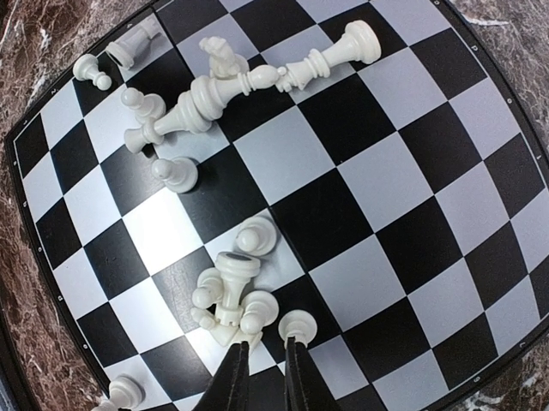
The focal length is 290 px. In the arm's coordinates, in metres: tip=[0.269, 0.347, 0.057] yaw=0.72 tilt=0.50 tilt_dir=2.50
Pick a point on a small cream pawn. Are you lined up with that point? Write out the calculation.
Small cream pawn: at (256, 239)
Where the gripper would land: (273, 331)
Offset right in the image ≈ -0.006 m
Offset up in the image ≈ 0.040 m
Image right, in the arm's axes = (cos(yaw), sin(yaw)) = (cos(0.72), sin(0.72)) = (0.752, 0.659)
Image up, in the arm's axes = (-sin(yaw), cos(yaw)) = (-0.659, 0.752)
Move = offset right × image right + offset up × image up = -0.006 × (0.752, 0.659) + 0.040 × (-0.659, 0.752) = (-0.031, 0.026) m
Target = tip + move = (0.269, 0.347) + (-0.031, 0.026) = (0.238, 0.373) m
Length of the move = √((-0.031)² + 0.026²) = 0.040 m
Lined up (within 0.02 m)? 0.040 ≥ 0.02, so no
